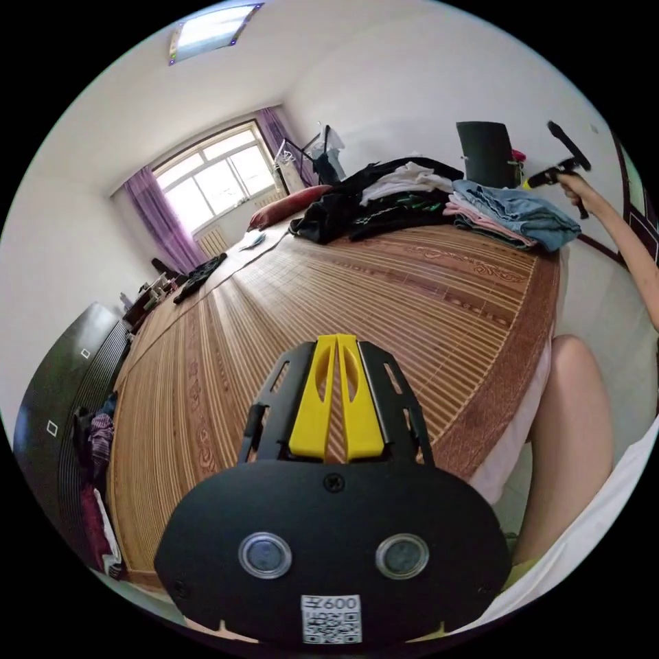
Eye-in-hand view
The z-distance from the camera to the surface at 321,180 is 82.6in.
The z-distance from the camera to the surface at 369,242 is 23.0in.
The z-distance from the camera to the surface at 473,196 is 14.6in.
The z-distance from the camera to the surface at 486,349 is 9.8in.
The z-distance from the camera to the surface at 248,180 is 113.9in.
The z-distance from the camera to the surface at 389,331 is 13.9in.
